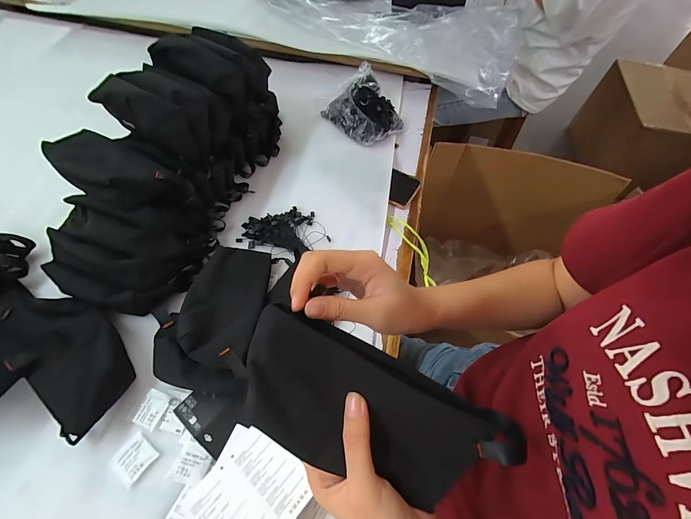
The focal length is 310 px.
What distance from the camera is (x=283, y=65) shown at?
767 mm

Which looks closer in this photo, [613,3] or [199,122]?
[199,122]

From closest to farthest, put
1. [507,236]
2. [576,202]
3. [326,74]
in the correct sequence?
[326,74]
[576,202]
[507,236]

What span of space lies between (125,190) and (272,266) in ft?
0.715

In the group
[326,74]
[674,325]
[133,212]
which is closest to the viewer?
[674,325]

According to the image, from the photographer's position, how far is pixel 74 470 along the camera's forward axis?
35.0 centimetres

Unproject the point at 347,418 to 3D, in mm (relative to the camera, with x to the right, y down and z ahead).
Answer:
(2, 112, 219)

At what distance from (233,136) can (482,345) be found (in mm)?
525

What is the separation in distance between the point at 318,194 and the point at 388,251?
168mm

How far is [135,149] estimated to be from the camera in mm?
474

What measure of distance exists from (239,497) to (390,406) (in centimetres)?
19.8

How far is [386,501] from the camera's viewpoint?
20.3 cm

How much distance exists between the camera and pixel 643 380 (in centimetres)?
18.8

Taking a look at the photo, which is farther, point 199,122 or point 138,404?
point 199,122

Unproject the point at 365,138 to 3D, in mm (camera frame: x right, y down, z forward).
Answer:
(40, -237, 610)

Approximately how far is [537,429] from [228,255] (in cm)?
41.8

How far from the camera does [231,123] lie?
52.7 cm

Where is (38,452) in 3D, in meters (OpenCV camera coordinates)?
(-0.348, 0.219, 0.353)

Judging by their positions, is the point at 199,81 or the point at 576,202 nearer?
the point at 199,81

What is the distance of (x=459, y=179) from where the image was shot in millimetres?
1012

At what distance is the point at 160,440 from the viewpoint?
365mm

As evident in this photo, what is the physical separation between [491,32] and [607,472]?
2.713ft

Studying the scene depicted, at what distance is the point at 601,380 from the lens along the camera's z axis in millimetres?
207
